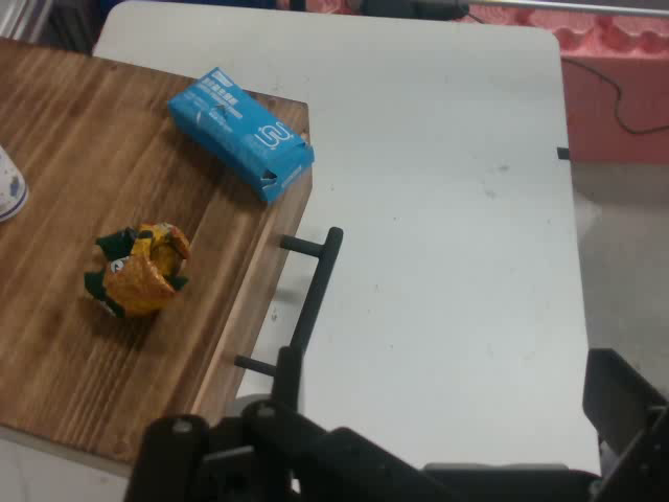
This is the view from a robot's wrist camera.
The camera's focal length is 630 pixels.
the depth at the spot at (177,150) (millimetres)? Tell me briefly.
It's 569 mm away.
Estimate the camera's range to the spot at (12,146). Give it in millimetres. Tell me briefly.
Maybe 573 mm.
What's the 3D distance the spot at (12,146) to the spot at (275,177) (millimetres)? Tell me briefly.
Somewhere around 252 mm.
What distance separates the spot at (310,237) from the spot at (19,346) (millimetres)? Tell me briefly.
304 mm or so.
Give the 3D distance separating the spot at (177,150) and the spot at (340,456). Give it in millimetres. Tell me briefly.
Around 499 mm, point to point.
